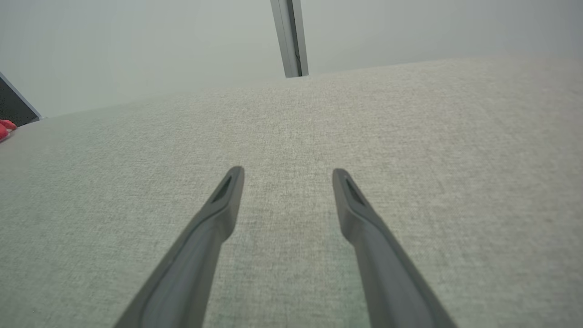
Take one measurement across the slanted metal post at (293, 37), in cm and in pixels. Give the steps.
True span: about 6.6 cm
Opposite edges: (277, 39), (304, 36)
Span in pixels = sqrt((304 - 277)^2 + (39 - 36)^2) = 27 px
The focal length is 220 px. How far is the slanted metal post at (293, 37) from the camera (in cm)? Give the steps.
Distance from the camera = focal length * true span / span in pixels = 220 * 6.6 / 27 = 53.8 cm
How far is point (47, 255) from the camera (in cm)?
13.8
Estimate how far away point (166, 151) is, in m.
0.204
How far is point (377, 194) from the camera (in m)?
0.129
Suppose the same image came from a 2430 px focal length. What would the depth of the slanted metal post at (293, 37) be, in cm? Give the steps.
Distance from the camera = focal length * true span / span in pixels = 2430 * 6.6 / 27 = 594.0 cm
